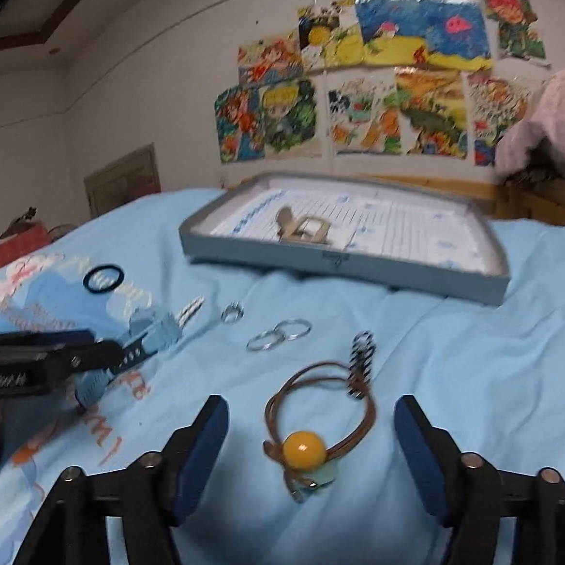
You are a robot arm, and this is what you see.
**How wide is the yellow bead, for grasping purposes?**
around 1.8 centimeters

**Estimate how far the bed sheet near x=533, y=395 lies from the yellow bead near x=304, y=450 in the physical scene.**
around 12.4 centimeters

